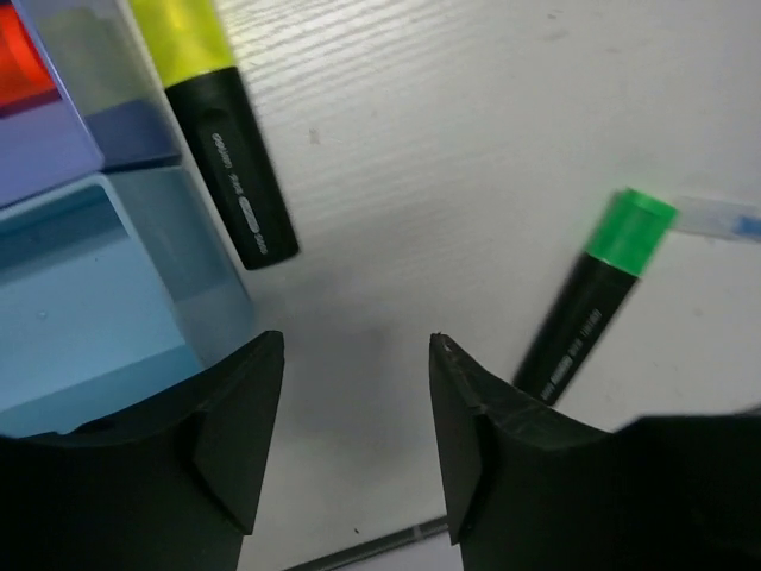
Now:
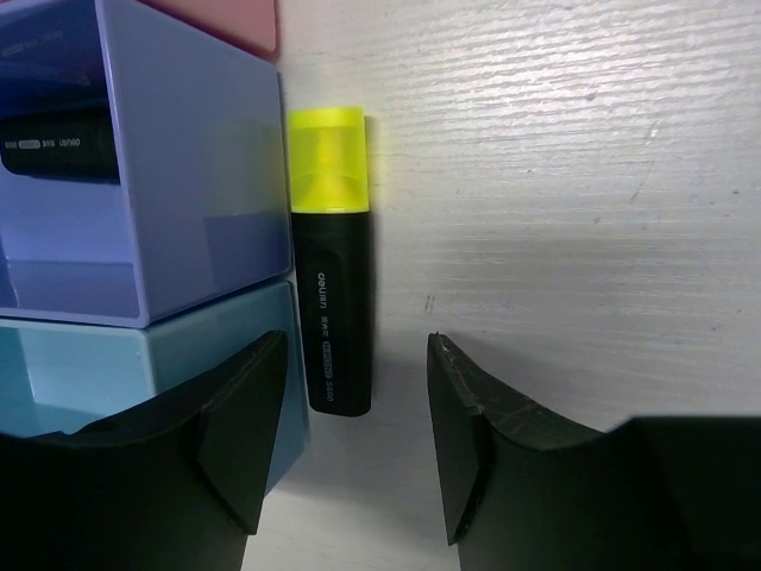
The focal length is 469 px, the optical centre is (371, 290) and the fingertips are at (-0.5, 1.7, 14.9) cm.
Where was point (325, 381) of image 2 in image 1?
[253, 236]
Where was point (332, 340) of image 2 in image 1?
[248, 196]
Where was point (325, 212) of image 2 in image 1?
[197, 75]
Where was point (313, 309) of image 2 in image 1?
[219, 171]
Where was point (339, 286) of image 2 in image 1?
[236, 140]
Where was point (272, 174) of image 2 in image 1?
[128, 65]
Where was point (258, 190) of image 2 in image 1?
[122, 82]
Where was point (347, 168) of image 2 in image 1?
[201, 27]
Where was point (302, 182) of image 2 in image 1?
[166, 52]
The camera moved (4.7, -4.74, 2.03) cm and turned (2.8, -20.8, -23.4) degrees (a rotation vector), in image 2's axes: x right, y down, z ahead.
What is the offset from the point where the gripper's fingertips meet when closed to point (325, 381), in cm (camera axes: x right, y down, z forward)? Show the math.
In image 1: (253, 236)
Lens distortion: small
With the camera's turn undone = (253, 236) rotated by (-2.8, 20.8, 23.4) degrees = (447, 252)
Shift in y = 252 - 381 = -129 px
Pixels from centre = 252 - 290 = -38 px
Depth = (focal length · move down - pixels from centre · move ahead) / shift = (469 · (-4.74) - (-38) · 2.03) / (-129) = (-2223.06 - (-77.14)) / (-129) = -2145.92 / (-129) = 16.6 cm
Right of the camera = (x - centre x) · depth / focal length = (325 - 371) · 16.6 / 469 = -1.6 cm
Down from the camera = (y - centre y) · depth / focal length = (381 - 290) · 16.6 / 469 = 3.2 cm
Offset = (right, down, depth) - fingertips = (-1.6, 3.2, 16.6) - (-0.5, 1.7, 14.9) = (-1.1, 1.5, 1.7) cm
Is that point where the fingertips would close? no
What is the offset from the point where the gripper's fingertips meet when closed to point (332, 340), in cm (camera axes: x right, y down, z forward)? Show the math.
In image 1: (248, 196)
Lens distortion: small
With the camera's turn undone = (248, 196) rotated by (-2.8, 20.8, 23.4) degrees = (459, 214)
Shift in x = 459 - 332 = 127 px
Pixels from centre = 459 - 371 = 88 px
Depth = (focal length · move right - pixels from centre · move ahead) / shift = (469 · 4.7 - 88 · 2.03) / 127 = (2204.3 - 178.64) / 127 = 2025.66 / 127 = 16.0 cm
Right of the camera = (x - centre x) · depth / focal length = (332 - 371) · 16.0 / 469 = -1.3 cm
Down from the camera = (y - centre y) · depth / focal length = (340 - 290) · 16.0 / 469 = 1.7 cm
Offset = (right, down, depth) - fingertips = (-1.3, 1.7, 16.0) - (-0.5, 1.7, 14.9) = (-0.8, 0.0, 1.1) cm
Is that point where the fingertips would close? maybe
